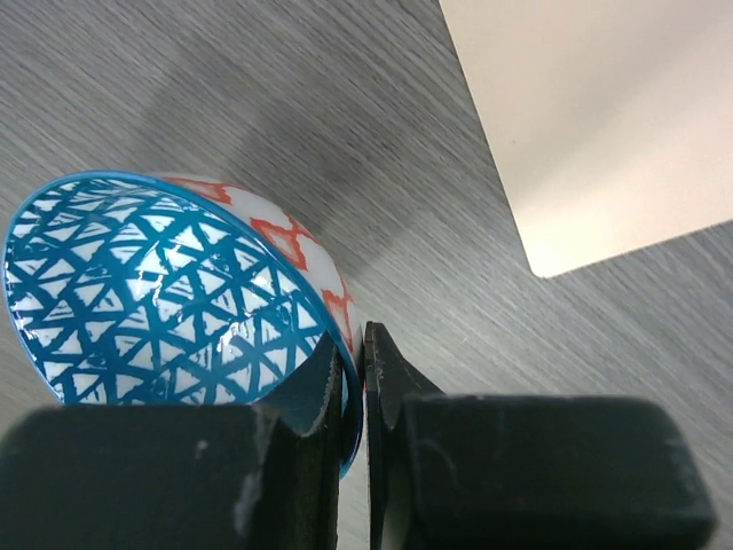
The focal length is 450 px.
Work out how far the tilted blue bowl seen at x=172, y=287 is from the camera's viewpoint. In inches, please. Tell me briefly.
About 6.6 in from the camera.
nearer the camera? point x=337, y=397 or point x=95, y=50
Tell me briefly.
Point x=337, y=397, by the look of it.
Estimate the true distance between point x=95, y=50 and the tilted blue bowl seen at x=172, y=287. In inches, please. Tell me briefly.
About 4.2 in apart.
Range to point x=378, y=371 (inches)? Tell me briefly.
Close to 4.0 in.
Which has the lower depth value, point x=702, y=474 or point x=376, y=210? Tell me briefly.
point x=376, y=210
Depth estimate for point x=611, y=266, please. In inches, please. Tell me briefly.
About 7.8 in.
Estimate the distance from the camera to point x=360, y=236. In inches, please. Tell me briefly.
Depth: 8.1 in.
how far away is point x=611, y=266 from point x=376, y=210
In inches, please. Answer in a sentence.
They're about 4.2 in apart.
